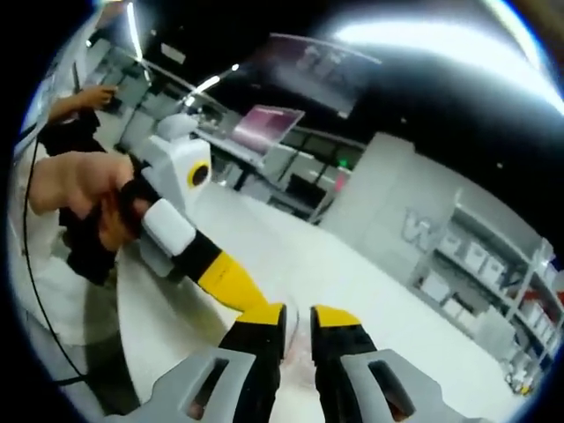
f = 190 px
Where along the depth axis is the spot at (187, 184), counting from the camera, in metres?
Roughly 0.15 m.

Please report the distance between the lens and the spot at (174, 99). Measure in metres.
Roughly 3.78 m.

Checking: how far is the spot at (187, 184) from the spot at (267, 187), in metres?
Roughly 2.38 m.

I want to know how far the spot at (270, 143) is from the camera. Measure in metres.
Roughly 0.63 m.

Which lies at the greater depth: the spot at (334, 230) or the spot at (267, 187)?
The spot at (334, 230).

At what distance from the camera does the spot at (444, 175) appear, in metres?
Roughly 2.23 m.

